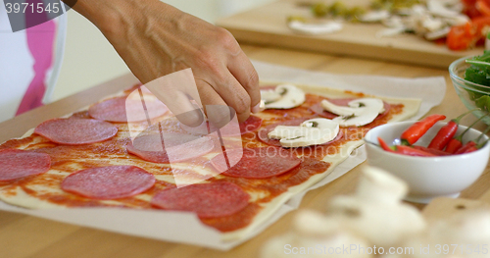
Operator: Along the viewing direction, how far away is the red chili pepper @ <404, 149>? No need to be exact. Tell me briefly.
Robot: Estimated at 23 inches.
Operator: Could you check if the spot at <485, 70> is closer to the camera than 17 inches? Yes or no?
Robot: No.
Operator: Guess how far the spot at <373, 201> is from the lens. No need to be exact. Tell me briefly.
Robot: 19 inches.
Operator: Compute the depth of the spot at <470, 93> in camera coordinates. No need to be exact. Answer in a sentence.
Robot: The depth is 28 inches.
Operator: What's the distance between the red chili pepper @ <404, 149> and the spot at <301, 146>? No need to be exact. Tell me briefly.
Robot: Looks like 6 inches.
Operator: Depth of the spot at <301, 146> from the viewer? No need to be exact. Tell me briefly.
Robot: Close to 28 inches.
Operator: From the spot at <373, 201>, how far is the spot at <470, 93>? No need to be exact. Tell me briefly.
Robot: Looks like 11 inches.
